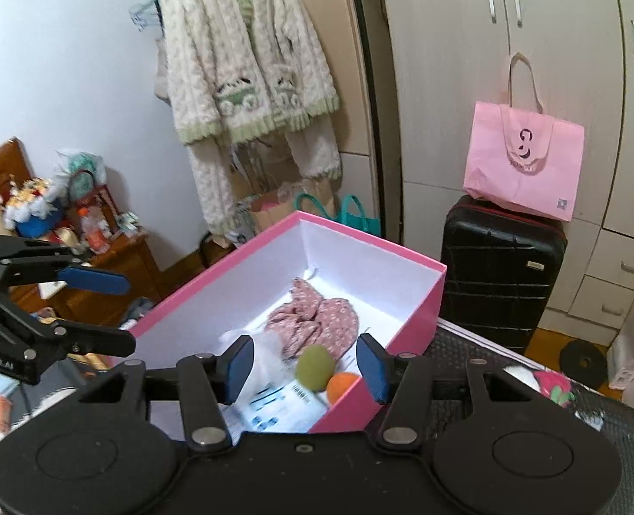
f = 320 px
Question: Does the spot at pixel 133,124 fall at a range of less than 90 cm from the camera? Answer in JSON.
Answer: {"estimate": false}

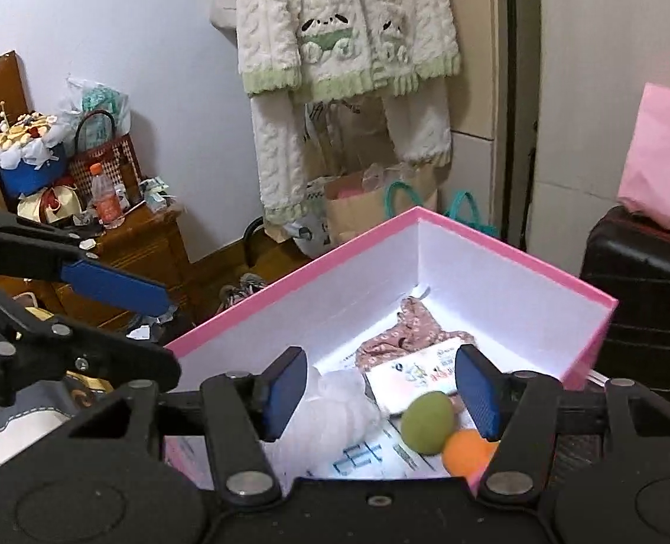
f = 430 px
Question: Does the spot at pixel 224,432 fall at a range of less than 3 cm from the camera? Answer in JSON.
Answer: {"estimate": false}

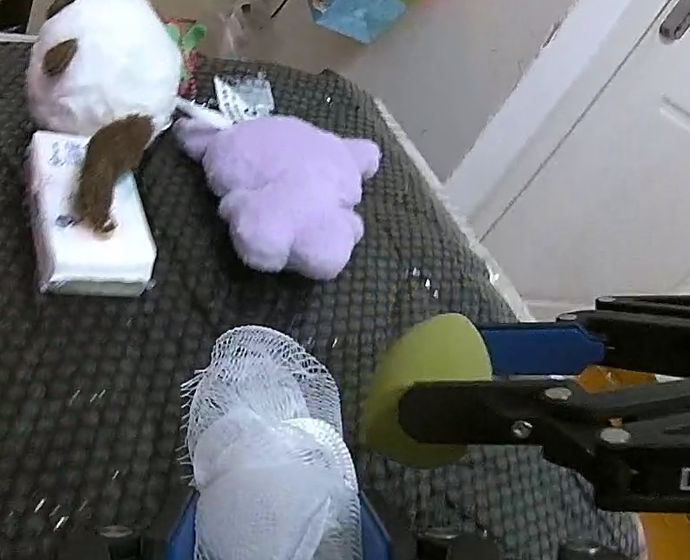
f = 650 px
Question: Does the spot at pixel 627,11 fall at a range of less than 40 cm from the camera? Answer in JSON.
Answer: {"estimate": false}

